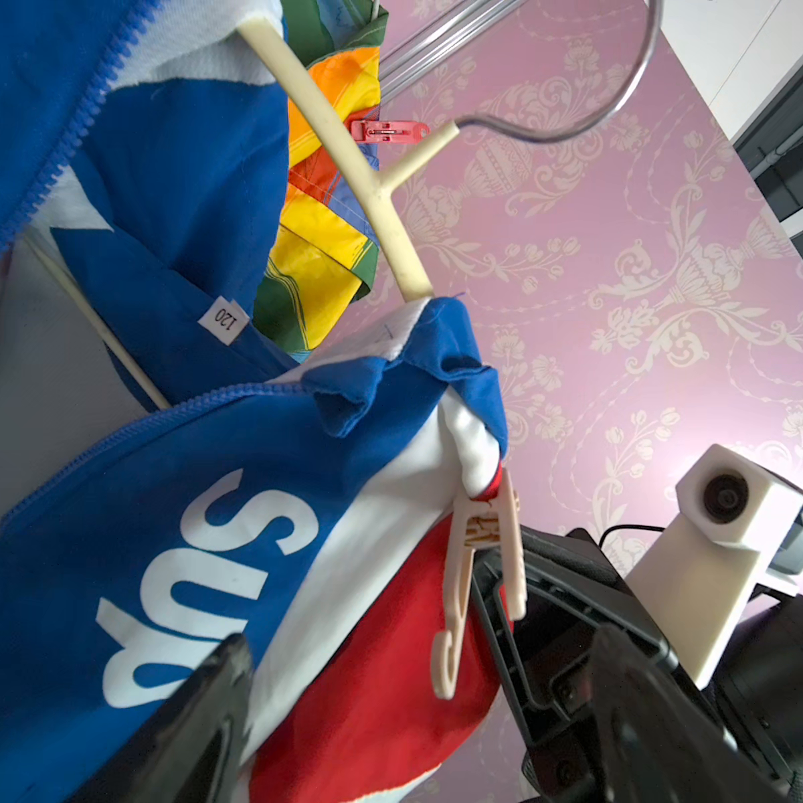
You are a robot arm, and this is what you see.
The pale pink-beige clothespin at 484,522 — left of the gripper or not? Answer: no
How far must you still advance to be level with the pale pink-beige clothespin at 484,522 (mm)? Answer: 53
